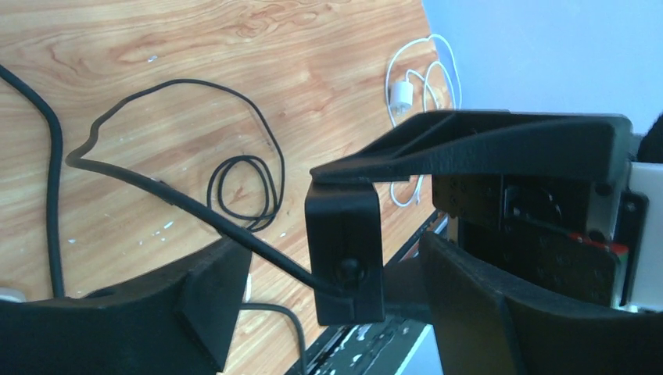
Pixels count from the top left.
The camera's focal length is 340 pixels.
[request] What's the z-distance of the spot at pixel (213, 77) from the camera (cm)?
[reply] Approximately 34.3 cm
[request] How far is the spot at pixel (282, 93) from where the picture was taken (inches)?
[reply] Approximately 15.8 in
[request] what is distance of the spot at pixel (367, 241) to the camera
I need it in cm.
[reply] Approximately 13.8 cm
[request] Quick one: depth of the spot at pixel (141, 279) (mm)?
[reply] Approximately 87 mm
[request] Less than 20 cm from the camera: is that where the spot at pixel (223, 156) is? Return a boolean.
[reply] False
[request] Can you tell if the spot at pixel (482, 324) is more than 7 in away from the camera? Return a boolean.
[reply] False
